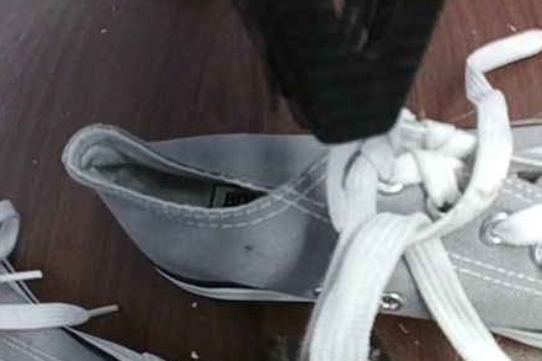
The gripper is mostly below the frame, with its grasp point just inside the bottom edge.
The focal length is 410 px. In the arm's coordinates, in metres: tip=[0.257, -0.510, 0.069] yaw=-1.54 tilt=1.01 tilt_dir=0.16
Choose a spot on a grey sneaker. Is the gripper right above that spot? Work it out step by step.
Grey sneaker: pixel (5, 352)
Where the gripper would land: (323, 348)
Gap right in the picture ≈ -0.130 m
Gap up in the picture ≈ -0.017 m
Picture right, in the arm's axes = (cos(yaw), sin(yaw)) = (cos(-1.54), sin(-1.54)) = (0.031, -1.000)
Picture up, in the arm's axes = (-sin(yaw), cos(yaw)) = (1.000, 0.031)
Move = gap right × picture right + gap up × picture up = -0.130 × (0.031, -1.000) + (-0.017) × (1.000, 0.031) = (-0.021, 0.129) m
New position = tip + move = (0.257, -0.510) + (-0.021, 0.129) = (0.236, -0.381) m
Length of the move = √((-0.021)² + 0.129²) = 0.131 m
Lined up (within 0.02 m)? 0.131 ≥ 0.02, so no
